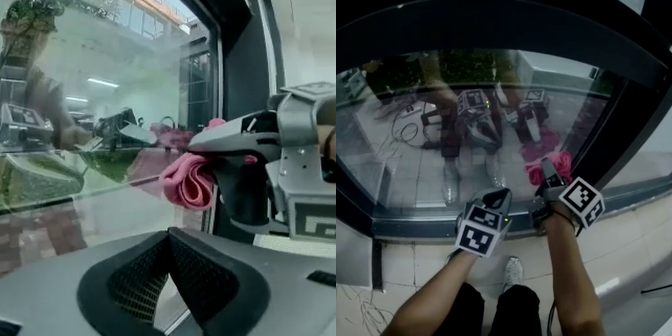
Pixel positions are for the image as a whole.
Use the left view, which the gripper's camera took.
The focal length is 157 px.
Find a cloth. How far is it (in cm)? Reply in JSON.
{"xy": [190, 179], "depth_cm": 16.9}
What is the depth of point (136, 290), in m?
0.068
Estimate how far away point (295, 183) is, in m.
0.078
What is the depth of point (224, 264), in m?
0.060
